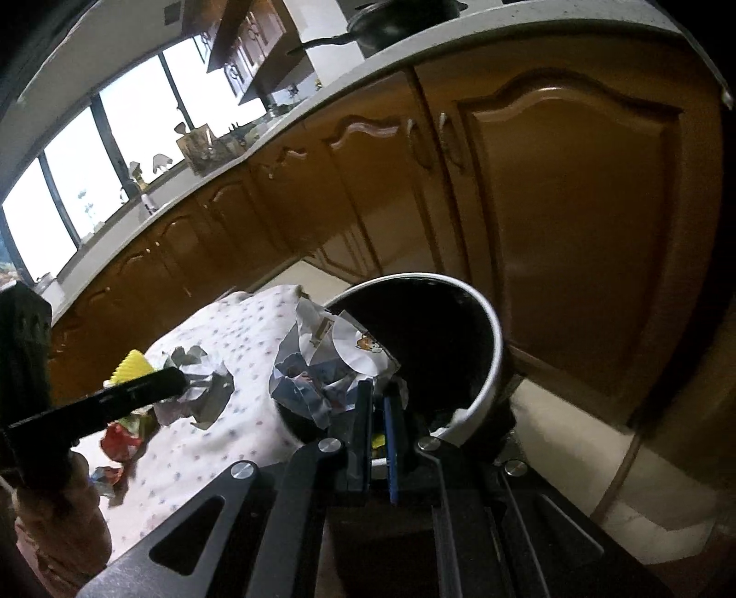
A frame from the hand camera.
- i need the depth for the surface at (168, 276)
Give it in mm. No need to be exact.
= 1290
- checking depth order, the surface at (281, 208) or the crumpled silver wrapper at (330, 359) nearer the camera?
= crumpled silver wrapper at (330, 359)
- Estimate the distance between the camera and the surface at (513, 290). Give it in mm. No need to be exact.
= 511
